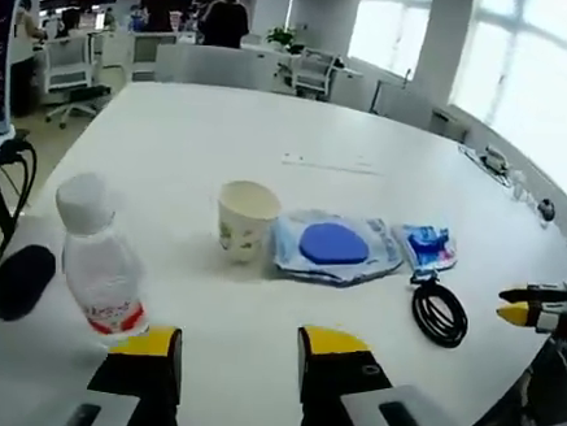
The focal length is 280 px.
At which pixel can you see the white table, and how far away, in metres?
[193, 135], 0.579 metres

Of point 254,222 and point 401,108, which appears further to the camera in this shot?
point 401,108

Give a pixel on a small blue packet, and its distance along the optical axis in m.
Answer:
(427, 246), 0.433 m

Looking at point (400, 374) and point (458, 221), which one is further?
point (458, 221)

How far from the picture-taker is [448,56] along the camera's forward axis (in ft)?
7.353

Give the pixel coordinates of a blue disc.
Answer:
(332, 246)

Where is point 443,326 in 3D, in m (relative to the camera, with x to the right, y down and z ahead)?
(0.228, 0.154, 0.311)

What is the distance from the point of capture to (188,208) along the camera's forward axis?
1.258 ft

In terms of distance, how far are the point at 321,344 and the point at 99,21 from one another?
3795 mm

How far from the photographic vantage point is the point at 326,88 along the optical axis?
326.8 cm

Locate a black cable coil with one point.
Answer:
(440,312)

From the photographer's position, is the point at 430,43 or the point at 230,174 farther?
the point at 430,43

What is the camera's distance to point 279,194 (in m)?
0.475

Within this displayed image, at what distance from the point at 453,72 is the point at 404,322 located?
303.3 centimetres

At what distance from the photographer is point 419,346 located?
29.3 cm

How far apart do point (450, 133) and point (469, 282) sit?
87.56 inches

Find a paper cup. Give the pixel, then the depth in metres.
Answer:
[248, 218], 0.280 metres

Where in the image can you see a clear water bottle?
[104, 278]

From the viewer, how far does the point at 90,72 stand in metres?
1.856

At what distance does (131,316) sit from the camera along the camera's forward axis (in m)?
0.155

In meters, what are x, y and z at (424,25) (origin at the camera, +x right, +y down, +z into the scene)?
(1.893, -2.283, 2.502)

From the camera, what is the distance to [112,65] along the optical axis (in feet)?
12.649

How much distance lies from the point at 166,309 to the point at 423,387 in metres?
0.311
